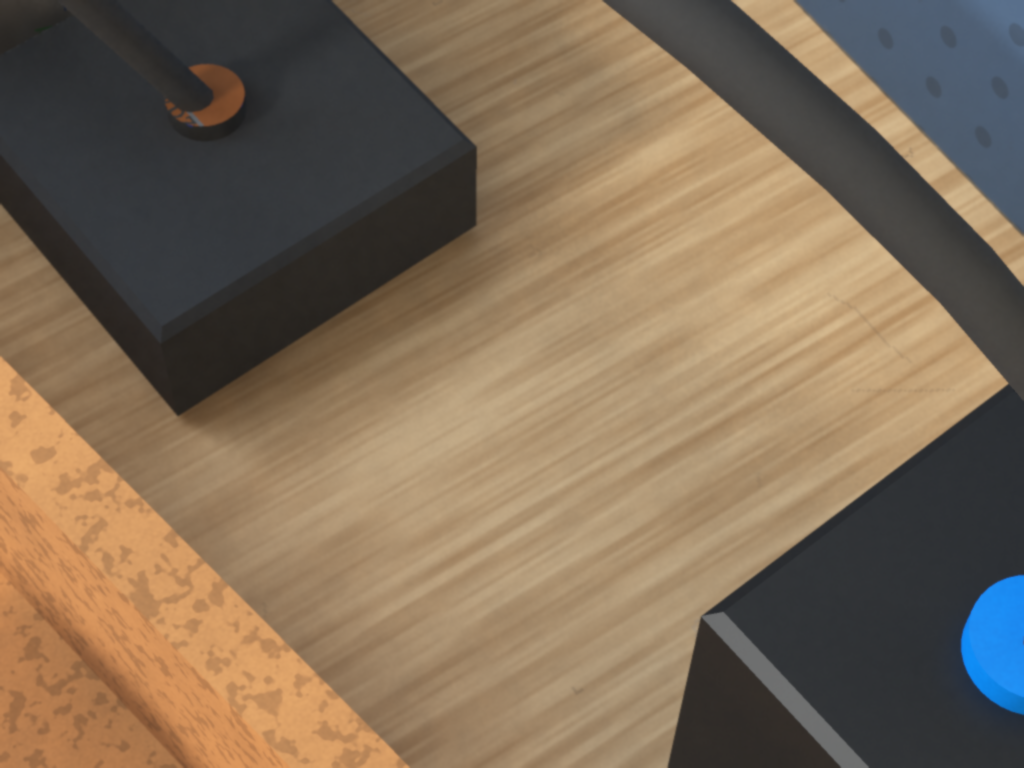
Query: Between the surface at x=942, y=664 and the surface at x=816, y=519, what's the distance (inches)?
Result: roughly 5.9 in
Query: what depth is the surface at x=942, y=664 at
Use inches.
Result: roughly 10.8 in
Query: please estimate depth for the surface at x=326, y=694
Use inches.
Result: roughly 12.6 in
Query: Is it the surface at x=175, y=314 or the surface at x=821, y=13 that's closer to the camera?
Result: the surface at x=175, y=314
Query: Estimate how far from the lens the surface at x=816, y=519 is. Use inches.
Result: roughly 16.6 in
